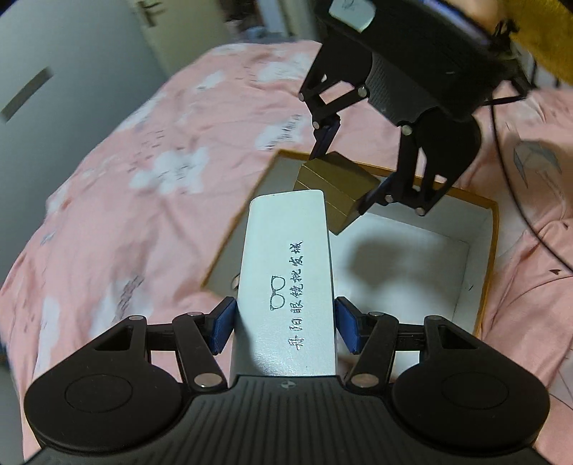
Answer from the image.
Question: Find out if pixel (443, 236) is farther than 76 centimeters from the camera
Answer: No

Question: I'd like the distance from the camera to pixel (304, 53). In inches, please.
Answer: 24.6 inches

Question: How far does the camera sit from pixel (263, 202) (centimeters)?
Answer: 17.1 centimeters

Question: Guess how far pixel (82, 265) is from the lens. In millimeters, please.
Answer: 380 millimeters

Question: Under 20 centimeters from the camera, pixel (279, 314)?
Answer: Yes

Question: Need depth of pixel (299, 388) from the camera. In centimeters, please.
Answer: 5.9 centimeters

